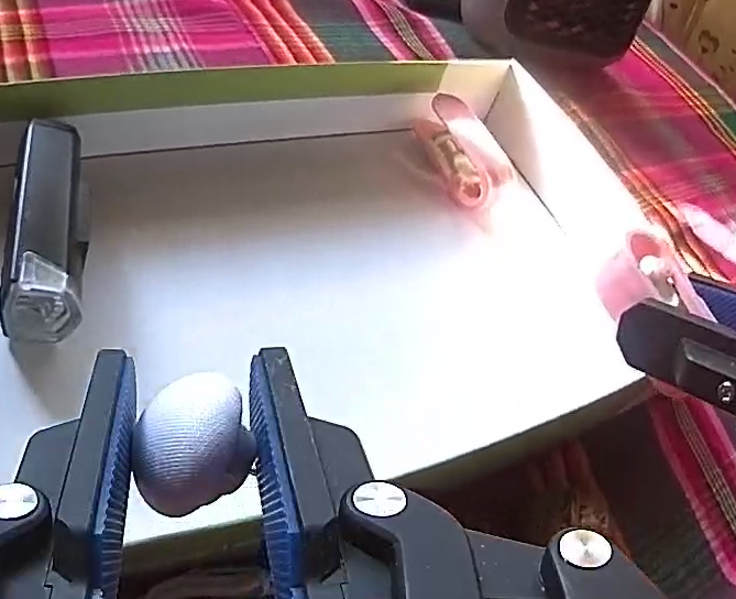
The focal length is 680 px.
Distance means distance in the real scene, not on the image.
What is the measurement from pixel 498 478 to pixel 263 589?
80 mm

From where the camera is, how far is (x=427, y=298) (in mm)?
230

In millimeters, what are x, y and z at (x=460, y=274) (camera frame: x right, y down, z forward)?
(33, -8, 242)

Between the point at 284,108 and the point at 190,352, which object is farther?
the point at 284,108

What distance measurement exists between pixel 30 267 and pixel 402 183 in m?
0.15

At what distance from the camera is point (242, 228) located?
8.73 inches

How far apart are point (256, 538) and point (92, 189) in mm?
131

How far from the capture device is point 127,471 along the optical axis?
0.308 ft

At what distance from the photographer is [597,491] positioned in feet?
0.68

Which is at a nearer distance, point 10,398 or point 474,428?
point 10,398

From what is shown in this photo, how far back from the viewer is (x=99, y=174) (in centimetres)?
21.5

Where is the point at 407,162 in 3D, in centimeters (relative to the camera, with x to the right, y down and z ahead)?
(1.7, -5.4, 26.9)

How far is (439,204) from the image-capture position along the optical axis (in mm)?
261

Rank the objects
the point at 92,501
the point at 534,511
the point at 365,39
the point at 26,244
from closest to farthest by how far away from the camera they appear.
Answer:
the point at 92,501 < the point at 26,244 < the point at 534,511 < the point at 365,39

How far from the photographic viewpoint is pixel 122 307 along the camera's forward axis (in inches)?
7.41

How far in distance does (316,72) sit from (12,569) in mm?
203

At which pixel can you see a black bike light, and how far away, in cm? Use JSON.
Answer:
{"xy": [45, 231], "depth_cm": 16.3}

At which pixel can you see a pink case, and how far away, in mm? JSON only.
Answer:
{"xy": [456, 154], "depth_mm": 262}

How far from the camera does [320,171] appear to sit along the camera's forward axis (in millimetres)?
250
